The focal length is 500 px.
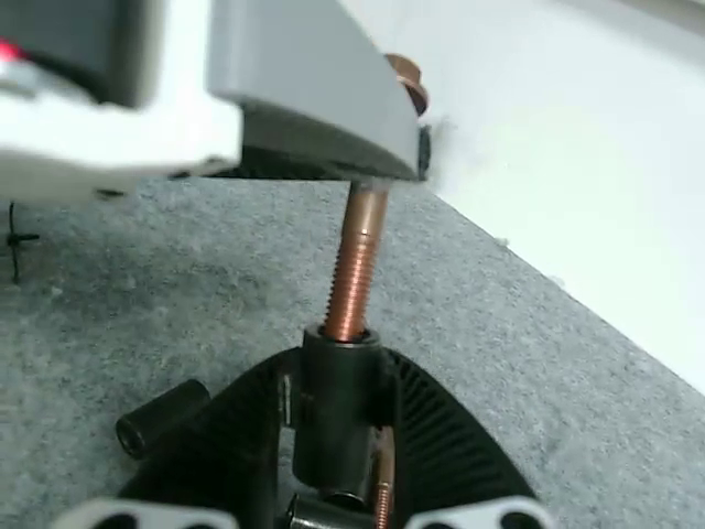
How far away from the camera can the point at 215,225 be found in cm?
33.5

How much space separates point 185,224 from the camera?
1.061 feet

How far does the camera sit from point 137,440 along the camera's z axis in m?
0.189

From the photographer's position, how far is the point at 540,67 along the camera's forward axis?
44.0 centimetres

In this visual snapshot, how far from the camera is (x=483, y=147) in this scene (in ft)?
1.598

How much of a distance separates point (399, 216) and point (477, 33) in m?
0.191

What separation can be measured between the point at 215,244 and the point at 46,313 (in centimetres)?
10.7

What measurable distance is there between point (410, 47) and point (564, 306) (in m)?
0.305

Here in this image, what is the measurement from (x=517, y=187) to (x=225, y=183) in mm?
267

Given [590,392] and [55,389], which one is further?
[590,392]

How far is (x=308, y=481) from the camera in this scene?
0.386 feet

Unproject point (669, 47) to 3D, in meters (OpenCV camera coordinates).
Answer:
(0.231, -0.164, 0.376)

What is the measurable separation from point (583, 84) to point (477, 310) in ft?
0.706

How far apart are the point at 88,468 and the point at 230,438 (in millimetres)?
130

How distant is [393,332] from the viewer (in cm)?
31.5

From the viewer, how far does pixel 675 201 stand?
0.391 meters

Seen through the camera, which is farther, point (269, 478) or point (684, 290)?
point (684, 290)

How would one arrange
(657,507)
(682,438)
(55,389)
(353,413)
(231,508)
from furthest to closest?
1. (682,438)
2. (657,507)
3. (55,389)
4. (353,413)
5. (231,508)

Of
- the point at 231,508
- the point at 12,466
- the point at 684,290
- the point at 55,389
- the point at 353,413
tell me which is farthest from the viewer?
the point at 684,290

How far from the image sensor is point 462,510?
7.3cm

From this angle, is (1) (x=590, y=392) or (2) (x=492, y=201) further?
(2) (x=492, y=201)

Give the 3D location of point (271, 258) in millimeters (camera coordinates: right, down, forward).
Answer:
(-62, -4, 328)

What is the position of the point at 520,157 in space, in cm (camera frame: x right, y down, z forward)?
(14.5, -10.1, 46.5)
